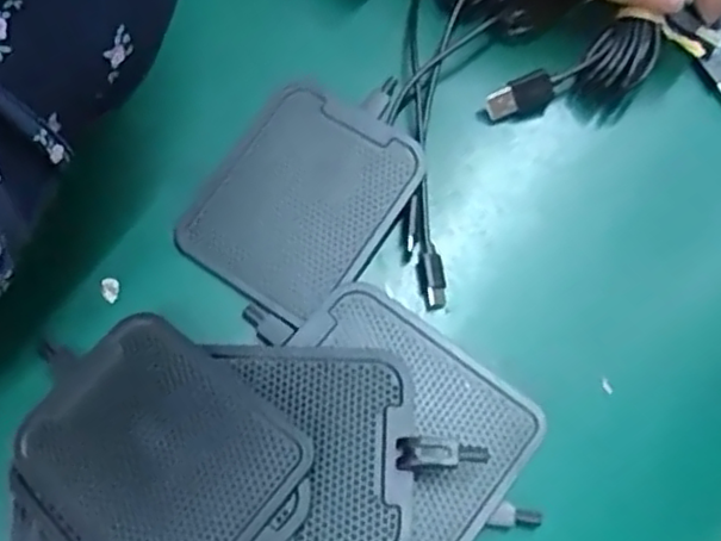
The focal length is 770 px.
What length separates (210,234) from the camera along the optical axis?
1.117ft

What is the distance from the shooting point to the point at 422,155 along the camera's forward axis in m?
0.350

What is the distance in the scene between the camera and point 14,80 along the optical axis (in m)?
0.219

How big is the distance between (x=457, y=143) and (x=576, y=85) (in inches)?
2.59

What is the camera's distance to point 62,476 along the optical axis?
282mm

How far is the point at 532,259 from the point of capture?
361 millimetres

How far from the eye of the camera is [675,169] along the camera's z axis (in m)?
0.377

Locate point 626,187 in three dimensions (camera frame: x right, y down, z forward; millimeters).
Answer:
(122, -39, 375)

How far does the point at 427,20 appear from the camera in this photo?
0.385 m

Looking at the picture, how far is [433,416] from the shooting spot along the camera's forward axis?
0.966ft

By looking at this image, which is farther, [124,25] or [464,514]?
[464,514]

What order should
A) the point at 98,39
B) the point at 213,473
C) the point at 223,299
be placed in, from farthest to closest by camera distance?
the point at 223,299
the point at 213,473
the point at 98,39

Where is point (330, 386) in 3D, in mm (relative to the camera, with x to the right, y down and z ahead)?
(-12, 45, 303)

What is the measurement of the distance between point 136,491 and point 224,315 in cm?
8.5

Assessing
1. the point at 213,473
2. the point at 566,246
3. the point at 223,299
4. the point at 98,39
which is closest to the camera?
the point at 98,39

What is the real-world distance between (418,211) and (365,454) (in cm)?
11.2

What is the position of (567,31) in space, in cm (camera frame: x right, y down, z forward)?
(9.8, -11.5, 38.0)

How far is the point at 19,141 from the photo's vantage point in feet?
0.729

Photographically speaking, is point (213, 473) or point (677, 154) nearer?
point (213, 473)

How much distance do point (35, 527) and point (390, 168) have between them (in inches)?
8.18

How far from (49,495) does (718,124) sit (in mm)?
339

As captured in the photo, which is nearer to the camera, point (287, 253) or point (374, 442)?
point (374, 442)

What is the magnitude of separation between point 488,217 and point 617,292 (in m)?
0.067
